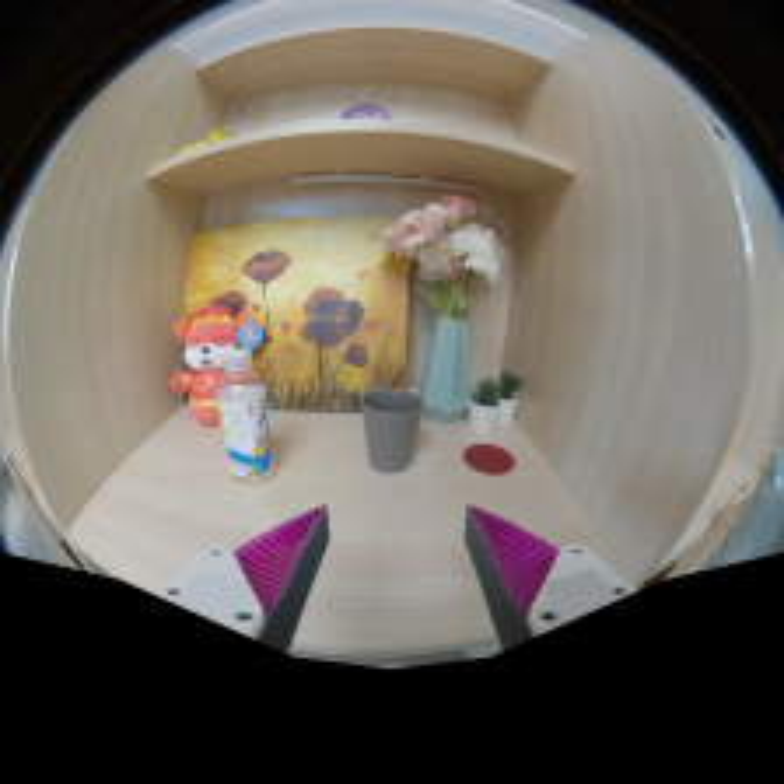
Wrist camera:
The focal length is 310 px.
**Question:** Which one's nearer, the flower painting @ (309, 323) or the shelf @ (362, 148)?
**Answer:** That's the shelf.

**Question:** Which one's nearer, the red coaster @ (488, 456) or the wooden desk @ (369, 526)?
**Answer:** That's the wooden desk.

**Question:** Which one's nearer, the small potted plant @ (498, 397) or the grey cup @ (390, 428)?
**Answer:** That's the grey cup.

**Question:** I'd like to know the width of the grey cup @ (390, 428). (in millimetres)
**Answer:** It's about 71 mm across.

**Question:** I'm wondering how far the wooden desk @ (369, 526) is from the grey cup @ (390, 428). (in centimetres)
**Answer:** I get 13.0 cm.

